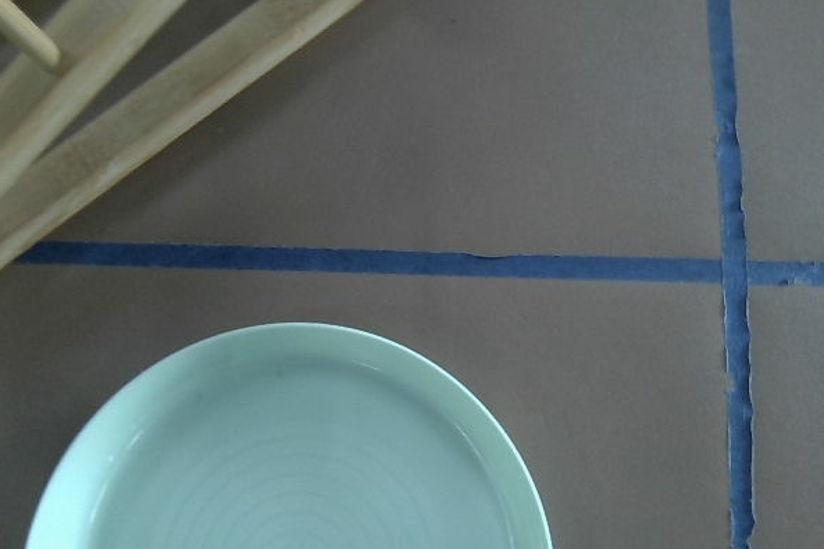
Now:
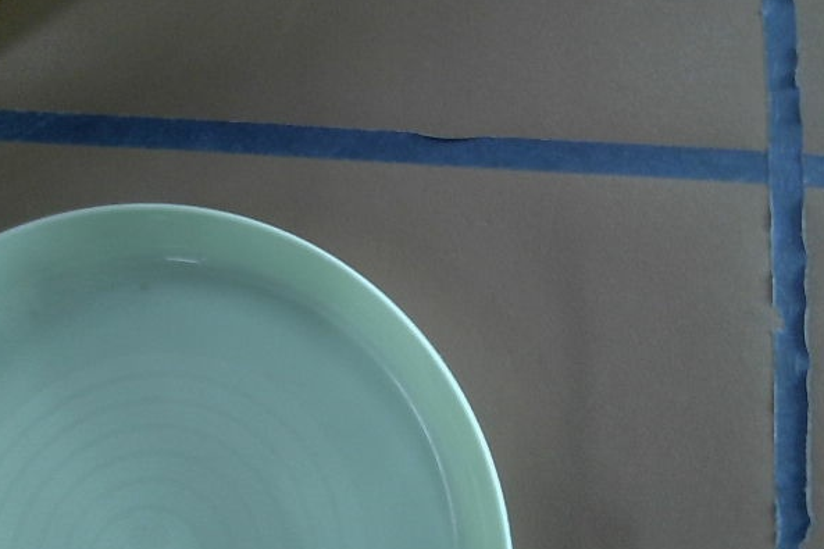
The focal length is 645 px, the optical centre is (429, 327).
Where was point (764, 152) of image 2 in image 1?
[719, 260]
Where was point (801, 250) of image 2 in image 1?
[746, 331]
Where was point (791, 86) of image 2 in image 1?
[738, 210]
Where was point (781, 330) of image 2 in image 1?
[733, 389]
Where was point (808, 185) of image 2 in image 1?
[750, 283]
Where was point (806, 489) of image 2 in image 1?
[751, 500]
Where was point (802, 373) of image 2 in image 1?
[748, 419]
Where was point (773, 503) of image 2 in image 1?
[728, 511]
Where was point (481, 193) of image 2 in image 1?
[517, 297]
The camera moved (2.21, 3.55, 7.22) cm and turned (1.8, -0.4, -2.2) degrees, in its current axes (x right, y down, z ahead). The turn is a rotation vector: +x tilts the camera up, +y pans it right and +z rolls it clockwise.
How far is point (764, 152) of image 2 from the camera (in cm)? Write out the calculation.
Same point in image 1: (719, 260)
Lens distortion: small
With the camera's turn undone = (719, 260) rotated by (-1.8, 0.4, 2.2) degrees = (726, 291)
Disparity in y = 291 - 152 = 139 px
Pixels from centre = 291 - 327 = -36 px
Depth = (focal length × move down - pixels from centre × move ahead) / disparity = (645 × 3.55 - (-36) × 7.22) / 139 = (2289.75 - (-259.92)) / 139 = 2549.67 / 139 = 18.3 cm
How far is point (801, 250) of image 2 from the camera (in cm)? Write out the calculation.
Same point in image 1: (746, 331)
Lens distortion: small
With the camera's turn undone = (746, 331) rotated by (-1.8, 0.4, 2.2) degrees = (751, 364)
Disparity in y = 364 - 250 = 114 px
Pixels from centre = 364 - 327 = 37 px
Depth = (focal length × move down - pixels from centre × move ahead) / disparity = (645 × 3.55 - 37 × 7.22) / 114 = (2289.75 - 267.14) / 114 = 2022.61 / 114 = 17.7 cm
